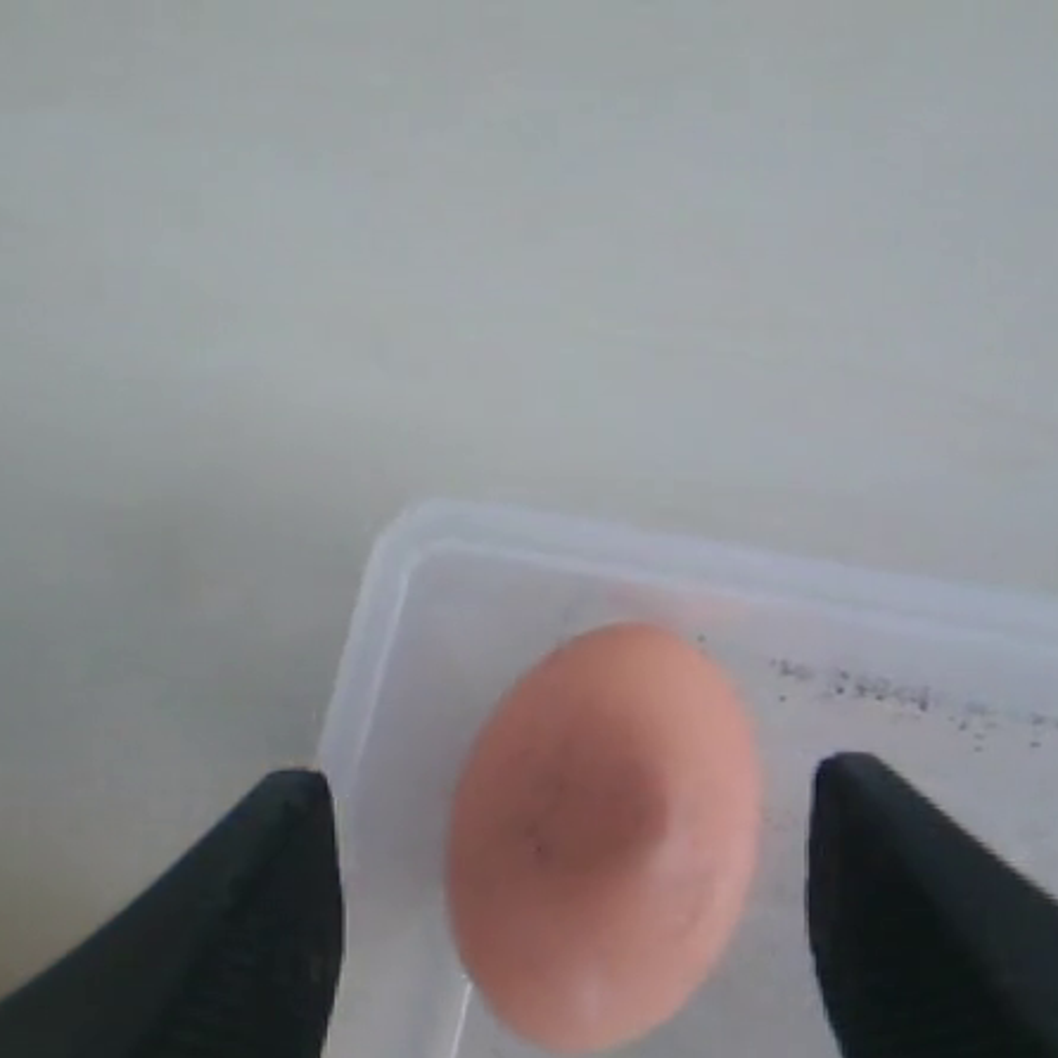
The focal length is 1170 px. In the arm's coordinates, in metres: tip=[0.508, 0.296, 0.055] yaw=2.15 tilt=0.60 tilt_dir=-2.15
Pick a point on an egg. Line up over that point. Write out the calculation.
Egg: pixel (608, 831)
Going straight down, the gripper lands at: (623, 834)
Offset right in the picture ≈ -0.002 m
Offset up in the picture ≈ 0.000 m
Picture right, in the arm's axes = (cos(yaw), sin(yaw)) = (cos(2.15), sin(2.15)) = (-0.547, 0.837)
Picture up, in the arm's axes = (-sin(yaw), cos(yaw)) = (-0.837, -0.547)
Move = offset right × picture right + offset up × picture up = -0.002 × (-0.547, 0.837) + 0.000 × (-0.837, -0.547) = (0.001, -0.002) m
Goal = tip + move = (0.508, 0.296) + (0.001, -0.002) = (0.509, 0.294) m
Distance to move = √(0.001² + (-0.002)²) = 0.002 m
Lined up already (within 0.02 m)? 0.002 < 0.02, so yes
